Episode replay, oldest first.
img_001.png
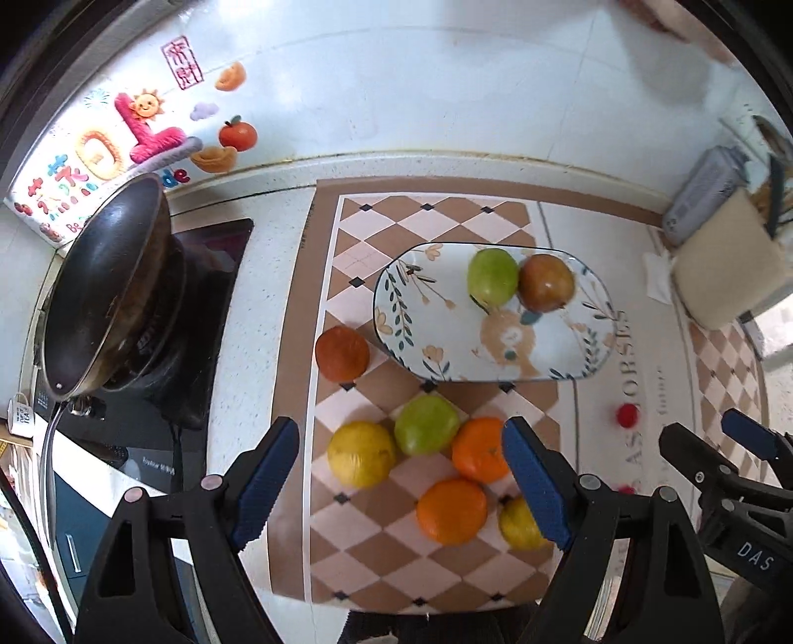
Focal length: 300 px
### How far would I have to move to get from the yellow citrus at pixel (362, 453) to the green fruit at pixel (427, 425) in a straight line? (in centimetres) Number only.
6.0

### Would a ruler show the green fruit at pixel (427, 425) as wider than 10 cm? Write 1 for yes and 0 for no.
0

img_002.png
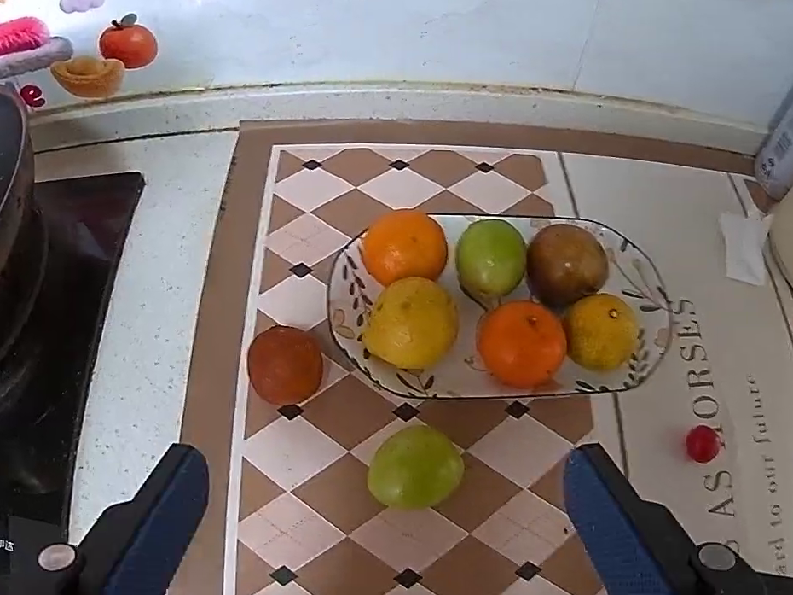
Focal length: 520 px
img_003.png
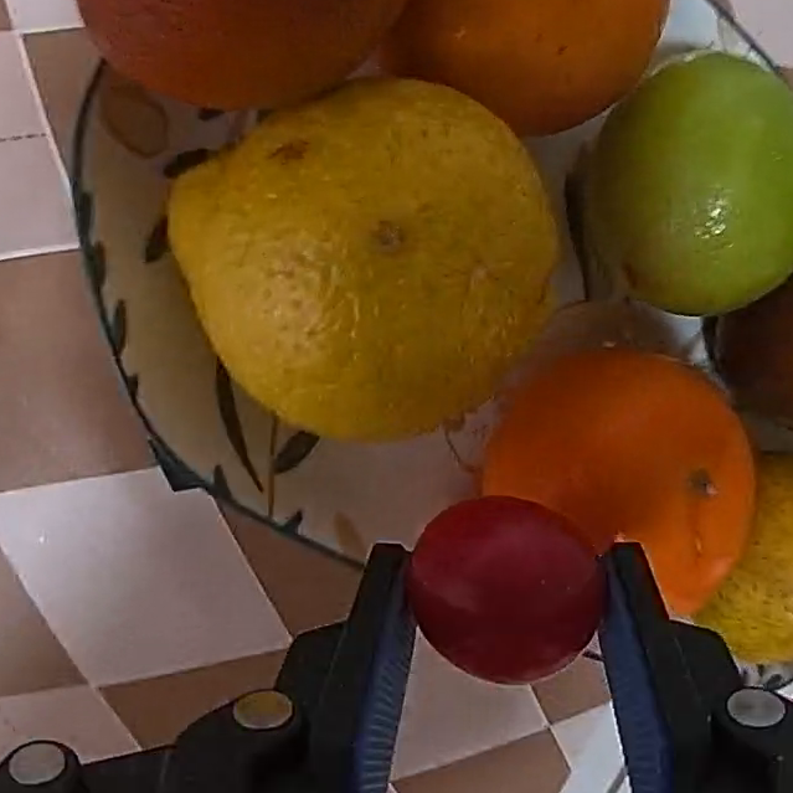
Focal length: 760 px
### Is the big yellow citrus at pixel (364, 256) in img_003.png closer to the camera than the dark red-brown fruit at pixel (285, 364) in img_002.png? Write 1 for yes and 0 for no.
1

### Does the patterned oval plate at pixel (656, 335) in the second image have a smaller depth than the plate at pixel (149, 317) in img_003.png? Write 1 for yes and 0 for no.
0

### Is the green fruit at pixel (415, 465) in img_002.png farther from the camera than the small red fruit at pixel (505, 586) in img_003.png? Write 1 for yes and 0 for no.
1

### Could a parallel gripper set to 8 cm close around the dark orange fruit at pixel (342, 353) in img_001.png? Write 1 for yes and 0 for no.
1

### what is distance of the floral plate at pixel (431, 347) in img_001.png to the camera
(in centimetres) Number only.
31.2

